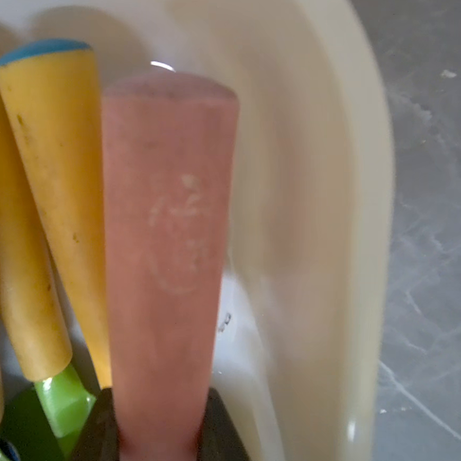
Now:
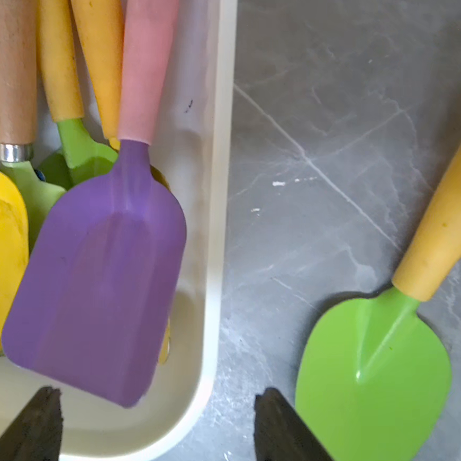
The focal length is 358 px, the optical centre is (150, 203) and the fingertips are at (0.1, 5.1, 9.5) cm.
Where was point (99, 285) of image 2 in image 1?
out of view
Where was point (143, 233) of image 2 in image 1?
out of view
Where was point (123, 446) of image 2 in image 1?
out of view
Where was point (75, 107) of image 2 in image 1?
[56, 359]
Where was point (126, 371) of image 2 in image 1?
out of view
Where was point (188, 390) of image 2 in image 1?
out of view
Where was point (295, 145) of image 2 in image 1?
[381, 367]
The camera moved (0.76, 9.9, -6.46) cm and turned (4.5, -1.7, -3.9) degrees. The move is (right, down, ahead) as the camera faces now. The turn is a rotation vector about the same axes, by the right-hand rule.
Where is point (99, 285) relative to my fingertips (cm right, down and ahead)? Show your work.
Same point in image 1: out of view, so can't triangulate
Estimated depth ≈ 15.9 cm
Right of the camera ≈ -2.3 cm
Down from the camera ≈ 3.4 cm
From the fingertips = (right, down, depth) − fingertips = (-2.3, 3.4, 15.9) − (0.1, 5.1, 9.5) = (-2.4, -1.7, 6.4) cm
If I closed now, would that point be between the fingertips? no
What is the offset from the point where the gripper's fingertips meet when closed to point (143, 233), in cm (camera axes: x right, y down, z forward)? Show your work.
Same point in image 1: out of view, so can't triangulate
Estimated depth ≈ 16.0 cm
Right of the camera = (x − centre x) × depth ÷ focal length = (143 − 150) × 16.0 ÷ 358 = -0.3 cm
Down from the camera = (y − centre y) × depth ÷ focal length = (233 − 203) × 16.0 ÷ 358 = 1.3 cm
From the fingertips = (right, down, depth) − fingertips = (-0.3, 1.3, 16.0) − (0.1, 5.1, 9.5) = (-0.4, -3.8, 6.5) cm
If I closed now, would that point be between the fingertips? no
